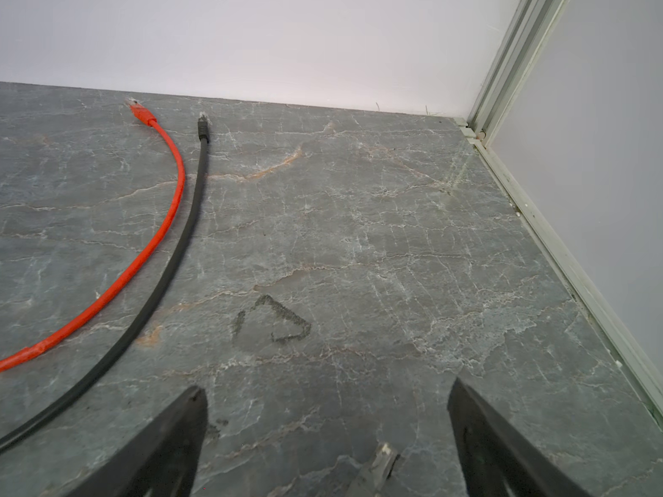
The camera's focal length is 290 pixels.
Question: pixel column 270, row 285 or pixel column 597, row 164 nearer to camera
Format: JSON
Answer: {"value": "pixel column 270, row 285"}

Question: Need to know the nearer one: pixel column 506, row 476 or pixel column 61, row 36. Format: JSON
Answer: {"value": "pixel column 506, row 476"}

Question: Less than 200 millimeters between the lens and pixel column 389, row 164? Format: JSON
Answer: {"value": false}

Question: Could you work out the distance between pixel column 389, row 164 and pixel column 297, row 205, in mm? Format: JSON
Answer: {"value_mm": 120}

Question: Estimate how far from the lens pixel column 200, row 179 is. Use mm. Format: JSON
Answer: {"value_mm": 259}

